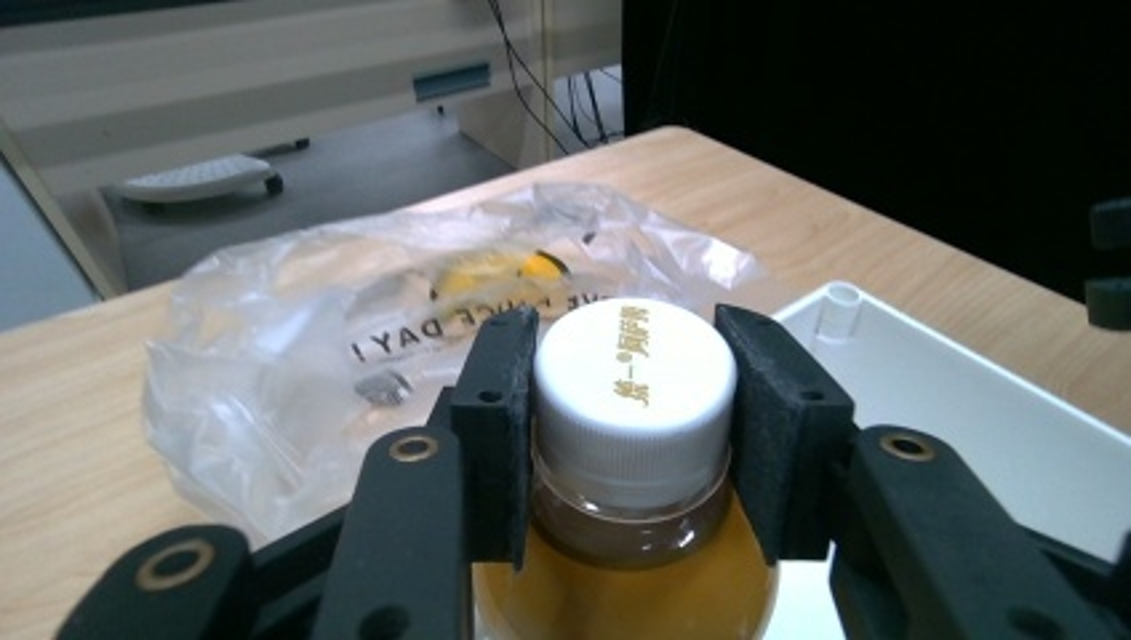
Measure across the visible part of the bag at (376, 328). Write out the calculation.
Real size ≈ 27.7 cm
Edges: (152, 444), (626, 200)
Size in the image = √((626 - 152)² + (444 - 200)²) = 533 px
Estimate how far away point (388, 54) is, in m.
1.373
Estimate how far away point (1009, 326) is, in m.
0.401
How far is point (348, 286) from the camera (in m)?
0.332
